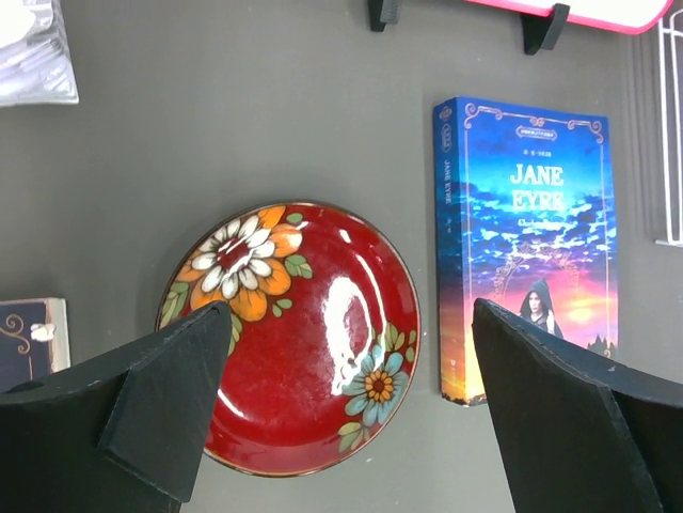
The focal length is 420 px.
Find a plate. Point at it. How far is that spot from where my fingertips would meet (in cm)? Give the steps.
Where the fingertips would meet: at (349, 311), depth ≈ 14.9 cm
Plate: at (316, 285), depth ≈ 25.8 cm
Forward = object depth - fingertip depth = 25.8 - 14.9 = 10.9 cm
Right of the fingertips ≈ -2.0 cm
Down from the fingertips ≈ -0.2 cm
Straight-line distance = √(forward² + right² + down²) = √(10.9² + (-2.0)² + (-0.2)²) = 11.1 cm
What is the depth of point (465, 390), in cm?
28.0
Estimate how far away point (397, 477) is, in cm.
28.7
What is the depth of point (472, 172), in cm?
28.4
